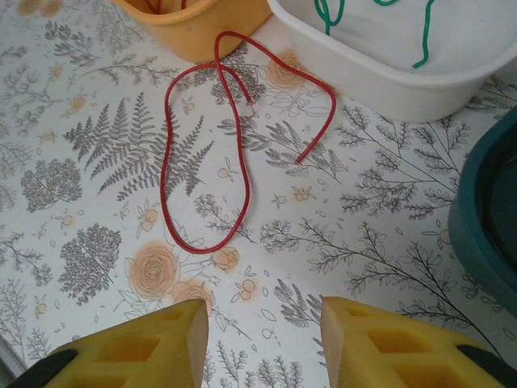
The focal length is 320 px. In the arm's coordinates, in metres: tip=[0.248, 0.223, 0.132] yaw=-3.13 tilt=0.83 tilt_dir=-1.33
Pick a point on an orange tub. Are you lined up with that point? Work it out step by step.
Orange tub: at (187, 31)
Going straight down, the gripper lands at: (308, 313)
Gap right in the image ≈ -0.072 m
Gap up in the image ≈ 0.200 m
Image right, in the arm's axes = (cos(yaw), sin(yaw)) = (cos(-3.13), sin(-3.13)) = (-1.000, -0.012)
Image up, in the arm's axes = (-sin(yaw), cos(yaw)) = (0.012, -1.000)
Move = gap right × image right + gap up × image up = -0.072 × (-1.000, -0.012) + 0.200 × (0.012, -1.000) = (0.074, -0.199) m
Target = tip + move = (0.248, 0.223) + (0.074, -0.199) = (0.322, 0.024) m
Distance to move = √(0.074² + (-0.199)²) = 0.212 m
Lined up (within 0.02 m)? 0.212 ≥ 0.02, so no
